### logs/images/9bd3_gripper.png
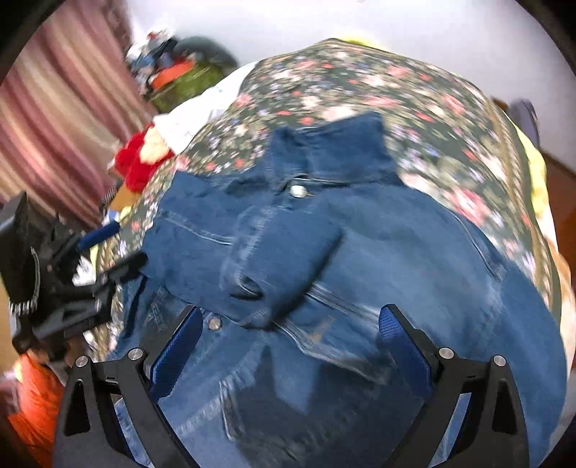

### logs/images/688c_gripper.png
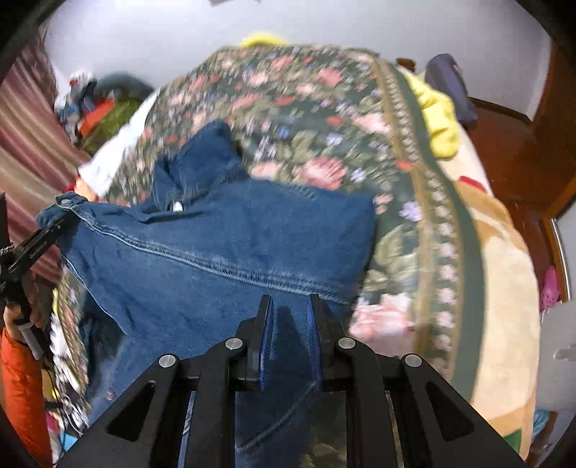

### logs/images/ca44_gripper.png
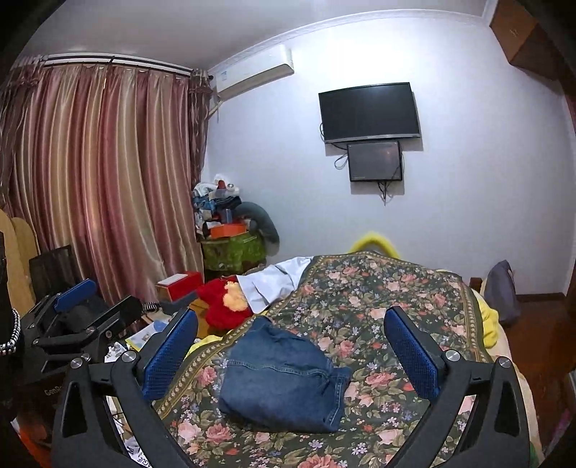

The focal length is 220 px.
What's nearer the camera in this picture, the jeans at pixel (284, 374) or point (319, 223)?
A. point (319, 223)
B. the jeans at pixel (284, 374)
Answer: B. the jeans at pixel (284, 374)
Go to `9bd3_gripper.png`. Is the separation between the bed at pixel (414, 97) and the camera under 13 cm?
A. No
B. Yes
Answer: A. No
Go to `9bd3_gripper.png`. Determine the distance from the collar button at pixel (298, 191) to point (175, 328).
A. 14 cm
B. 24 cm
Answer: B. 24 cm
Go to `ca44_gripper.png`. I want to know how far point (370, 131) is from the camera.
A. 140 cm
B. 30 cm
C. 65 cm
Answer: A. 140 cm
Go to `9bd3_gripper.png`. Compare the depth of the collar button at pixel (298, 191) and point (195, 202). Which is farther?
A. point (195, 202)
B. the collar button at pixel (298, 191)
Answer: A. point (195, 202)
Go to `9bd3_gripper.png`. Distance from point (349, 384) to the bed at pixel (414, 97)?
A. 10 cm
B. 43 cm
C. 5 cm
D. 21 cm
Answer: B. 43 cm
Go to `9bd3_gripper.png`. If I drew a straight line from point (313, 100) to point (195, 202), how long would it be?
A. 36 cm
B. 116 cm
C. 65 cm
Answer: A. 36 cm
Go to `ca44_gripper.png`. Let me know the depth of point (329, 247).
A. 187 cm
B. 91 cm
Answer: A. 187 cm
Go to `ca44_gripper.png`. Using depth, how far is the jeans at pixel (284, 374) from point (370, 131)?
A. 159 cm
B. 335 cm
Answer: A. 159 cm
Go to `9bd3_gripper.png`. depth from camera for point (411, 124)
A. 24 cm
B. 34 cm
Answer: A. 24 cm
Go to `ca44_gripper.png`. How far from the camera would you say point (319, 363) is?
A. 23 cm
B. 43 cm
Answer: B. 43 cm
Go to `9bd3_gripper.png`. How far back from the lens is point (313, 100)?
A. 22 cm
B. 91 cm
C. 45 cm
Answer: C. 45 cm
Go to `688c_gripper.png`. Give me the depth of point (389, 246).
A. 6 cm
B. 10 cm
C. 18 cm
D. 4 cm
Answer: C. 18 cm
